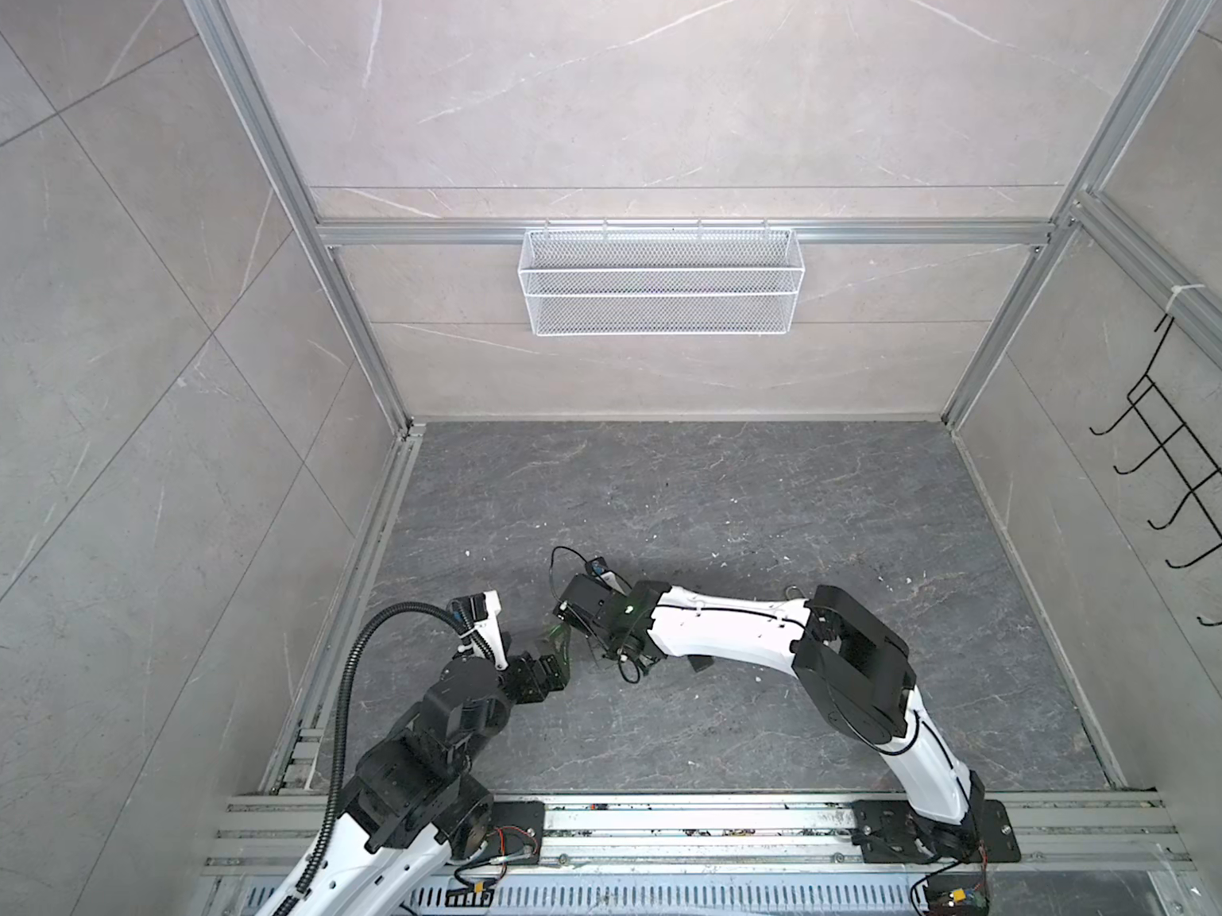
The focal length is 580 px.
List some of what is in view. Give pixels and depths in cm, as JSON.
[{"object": "white wire mesh basket", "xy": [577, 290], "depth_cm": 102.3}]
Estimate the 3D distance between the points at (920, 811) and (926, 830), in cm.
5.2
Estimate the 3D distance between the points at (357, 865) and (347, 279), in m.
0.884
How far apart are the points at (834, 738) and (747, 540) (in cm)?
34.8
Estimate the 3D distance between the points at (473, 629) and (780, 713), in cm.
47.7
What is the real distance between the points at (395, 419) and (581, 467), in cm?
42.6
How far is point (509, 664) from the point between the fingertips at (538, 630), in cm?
10.8
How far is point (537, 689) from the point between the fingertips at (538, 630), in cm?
11.1
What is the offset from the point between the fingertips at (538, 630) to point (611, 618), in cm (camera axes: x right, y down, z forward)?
10.2, -3.3, -6.7
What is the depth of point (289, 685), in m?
0.905
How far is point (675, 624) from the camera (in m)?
0.617
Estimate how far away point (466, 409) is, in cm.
125.8
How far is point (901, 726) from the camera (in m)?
0.530
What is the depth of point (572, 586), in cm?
71.2
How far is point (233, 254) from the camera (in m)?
0.785
